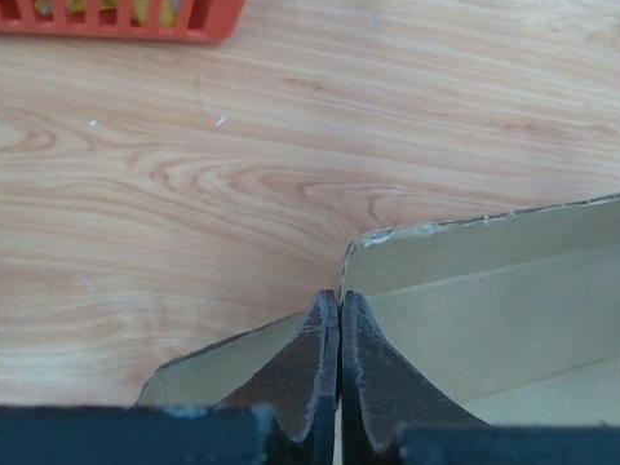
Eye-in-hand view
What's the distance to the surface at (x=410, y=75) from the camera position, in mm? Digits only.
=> 351
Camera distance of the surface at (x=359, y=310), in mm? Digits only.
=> 127
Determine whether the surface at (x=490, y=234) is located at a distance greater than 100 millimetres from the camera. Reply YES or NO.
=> YES
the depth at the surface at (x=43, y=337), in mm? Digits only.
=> 249
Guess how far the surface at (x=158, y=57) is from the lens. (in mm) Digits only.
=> 312
